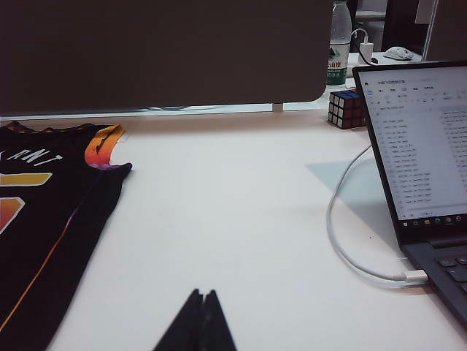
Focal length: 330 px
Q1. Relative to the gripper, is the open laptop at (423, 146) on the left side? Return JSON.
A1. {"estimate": false}

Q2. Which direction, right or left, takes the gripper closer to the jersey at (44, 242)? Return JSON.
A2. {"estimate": "left"}

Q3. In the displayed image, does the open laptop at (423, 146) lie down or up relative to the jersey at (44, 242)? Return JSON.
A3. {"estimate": "up"}

